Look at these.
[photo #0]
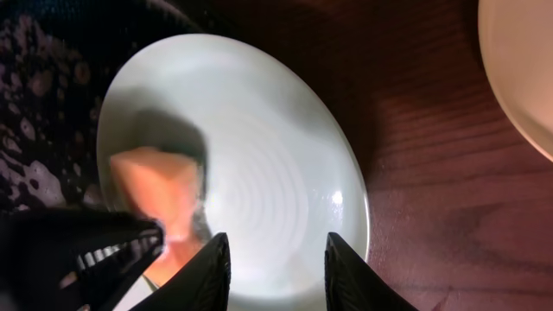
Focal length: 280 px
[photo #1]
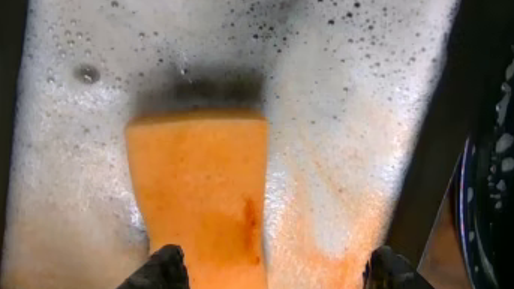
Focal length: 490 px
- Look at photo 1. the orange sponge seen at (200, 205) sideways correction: Left: 3.0 cm.
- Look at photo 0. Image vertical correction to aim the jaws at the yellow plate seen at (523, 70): Up.
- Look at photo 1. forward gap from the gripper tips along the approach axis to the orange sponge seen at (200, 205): 8.9 cm.
